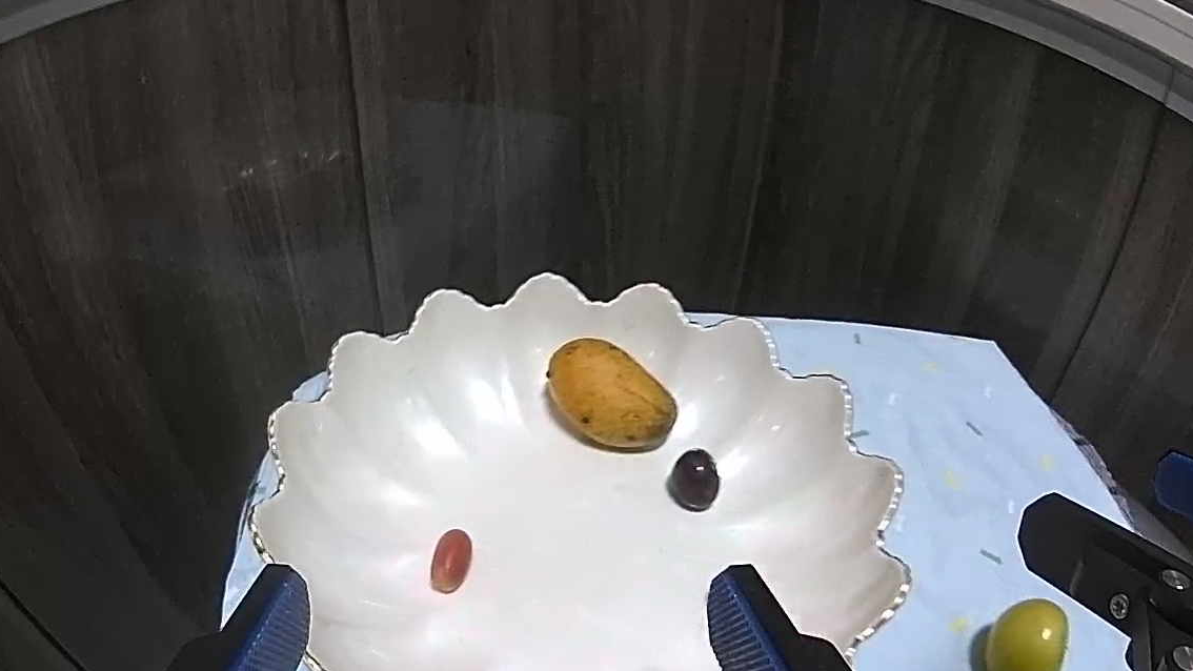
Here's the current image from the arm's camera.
- Is the yellow mango at pixel 611,394's width under 100 mm? Yes or no?
- yes
- The yellow mango at pixel 611,394, length end to end (mm)?
- 76 mm end to end.
- Depth comparison between the white scalloped dish at pixel 411,447 and the green-yellow fruit at pixel 1027,644: which is farther?
- The white scalloped dish, I'd say.
- Please compare the yellow mango at pixel 611,394 and the red grape at pixel 450,560 and say which is nearer to the camera.
- It's the red grape.
- Give the depth of the dark grape at pixel 695,481 relative to the camera. (in mm)
- It's 314 mm away.
